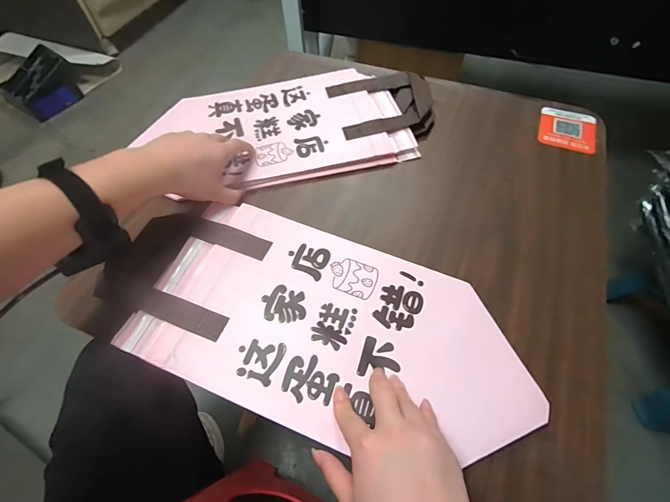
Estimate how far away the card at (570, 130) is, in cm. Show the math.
Edges: (538, 126), (596, 137)
Physical size ≈ 9.2 cm
Size in the image = √((596 - 538)² + (137 - 126)²) = 59 px
Focal length ≈ 350 px
Depth = focal length · physical size / size in the image = 350 · 9.2 / 59 = 54.6 cm
